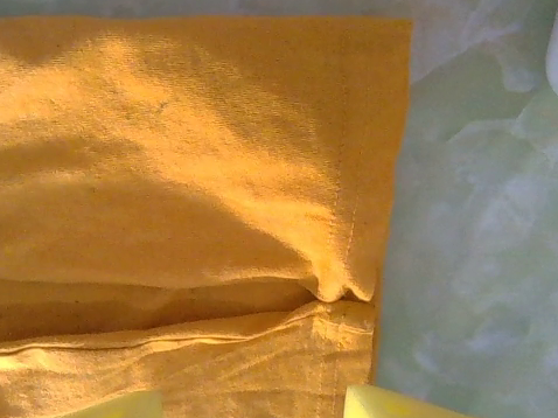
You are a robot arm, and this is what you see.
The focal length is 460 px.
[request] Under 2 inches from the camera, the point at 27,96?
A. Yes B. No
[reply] B.
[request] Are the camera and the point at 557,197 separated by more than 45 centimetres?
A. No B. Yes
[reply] A.
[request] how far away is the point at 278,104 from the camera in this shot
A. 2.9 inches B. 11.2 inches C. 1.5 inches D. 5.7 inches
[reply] D.
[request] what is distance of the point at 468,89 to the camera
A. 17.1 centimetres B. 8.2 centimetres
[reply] A.
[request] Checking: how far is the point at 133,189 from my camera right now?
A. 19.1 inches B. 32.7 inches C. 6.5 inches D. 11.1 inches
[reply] C.
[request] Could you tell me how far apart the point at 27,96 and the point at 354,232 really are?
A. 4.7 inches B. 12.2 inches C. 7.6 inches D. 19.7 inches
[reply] A.
